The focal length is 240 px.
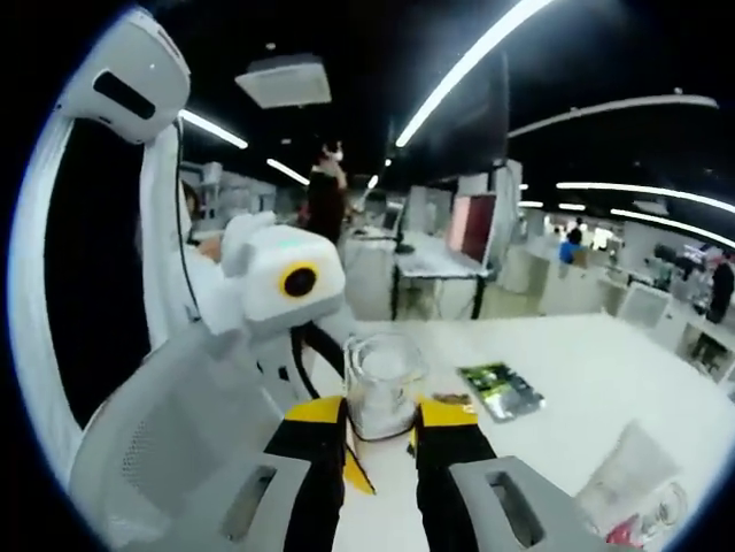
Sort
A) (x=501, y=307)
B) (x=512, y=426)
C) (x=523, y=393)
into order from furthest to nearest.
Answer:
(x=501, y=307) > (x=523, y=393) > (x=512, y=426)

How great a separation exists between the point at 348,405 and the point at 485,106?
0.757 meters

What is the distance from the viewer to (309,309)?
16.8 cm

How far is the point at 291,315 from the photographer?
16.0 centimetres

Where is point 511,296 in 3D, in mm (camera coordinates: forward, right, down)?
(3174, 1873, 125)

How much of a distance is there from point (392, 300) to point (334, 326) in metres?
1.702

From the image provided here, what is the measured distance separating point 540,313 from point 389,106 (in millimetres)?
3128

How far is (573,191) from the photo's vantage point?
318.2cm

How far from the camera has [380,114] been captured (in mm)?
2586

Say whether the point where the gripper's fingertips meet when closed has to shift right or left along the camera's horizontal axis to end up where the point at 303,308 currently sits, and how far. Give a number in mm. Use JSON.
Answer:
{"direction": "left", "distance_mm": 66}

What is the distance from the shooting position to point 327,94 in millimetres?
1737

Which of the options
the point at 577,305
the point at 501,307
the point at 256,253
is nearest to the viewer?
the point at 256,253

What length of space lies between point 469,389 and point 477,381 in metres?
0.029

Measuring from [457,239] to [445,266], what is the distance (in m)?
0.184

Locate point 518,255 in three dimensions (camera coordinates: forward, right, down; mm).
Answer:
(3142, 1991, -463)

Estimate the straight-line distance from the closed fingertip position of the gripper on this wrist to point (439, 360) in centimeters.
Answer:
37.7

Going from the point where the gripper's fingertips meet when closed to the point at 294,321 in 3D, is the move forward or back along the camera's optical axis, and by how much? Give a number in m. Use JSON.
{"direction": "forward", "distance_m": 0.039}

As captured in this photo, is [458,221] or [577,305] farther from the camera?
[577,305]

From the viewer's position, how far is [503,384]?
387 millimetres

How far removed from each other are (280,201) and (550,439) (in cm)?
482.5

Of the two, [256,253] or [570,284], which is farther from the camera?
[570,284]

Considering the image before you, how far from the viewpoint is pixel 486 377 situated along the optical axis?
411 mm

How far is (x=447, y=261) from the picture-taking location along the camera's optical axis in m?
0.824

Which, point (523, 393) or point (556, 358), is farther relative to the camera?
point (556, 358)

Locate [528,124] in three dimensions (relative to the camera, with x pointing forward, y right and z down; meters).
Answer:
(2.316, 2.005, -2.232)

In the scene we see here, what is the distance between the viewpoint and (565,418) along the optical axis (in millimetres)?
280

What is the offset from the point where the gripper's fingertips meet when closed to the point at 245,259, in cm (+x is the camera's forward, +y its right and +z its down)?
(1.6, -10.3, -7.4)
